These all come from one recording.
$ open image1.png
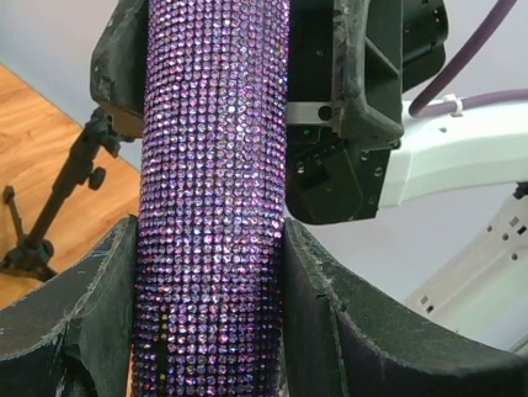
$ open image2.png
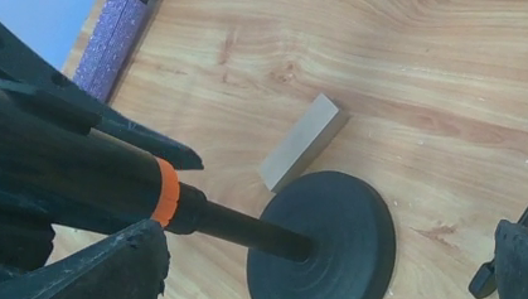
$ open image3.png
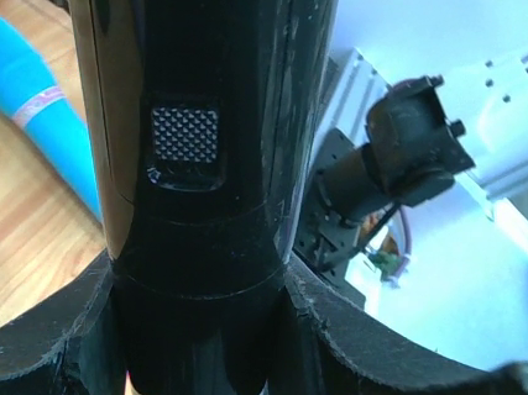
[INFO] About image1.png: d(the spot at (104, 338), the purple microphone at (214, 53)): 7 cm.
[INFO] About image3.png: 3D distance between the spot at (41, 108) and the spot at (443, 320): 46 cm.
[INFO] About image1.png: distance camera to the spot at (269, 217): 13 cm.
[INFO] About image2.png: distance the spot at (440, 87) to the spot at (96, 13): 54 cm.
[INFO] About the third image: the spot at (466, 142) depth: 44 cm.
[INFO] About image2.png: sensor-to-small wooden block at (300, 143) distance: 38 cm.
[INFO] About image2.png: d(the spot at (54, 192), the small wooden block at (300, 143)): 23 cm.
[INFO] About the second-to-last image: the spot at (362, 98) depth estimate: 37 cm.
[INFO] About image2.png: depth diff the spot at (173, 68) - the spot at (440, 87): 23 cm.
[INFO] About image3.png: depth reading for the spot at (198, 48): 7 cm.
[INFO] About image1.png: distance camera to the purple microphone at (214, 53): 13 cm.
